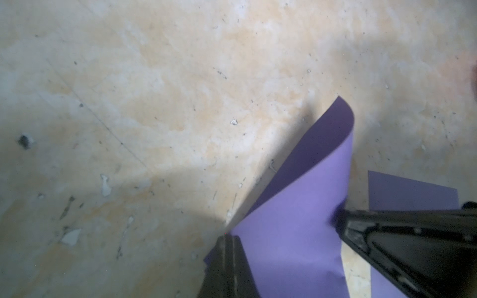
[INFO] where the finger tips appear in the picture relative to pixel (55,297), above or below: above
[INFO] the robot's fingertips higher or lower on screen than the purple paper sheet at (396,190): lower
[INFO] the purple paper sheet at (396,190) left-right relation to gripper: right
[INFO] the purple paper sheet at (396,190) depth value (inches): 5.2
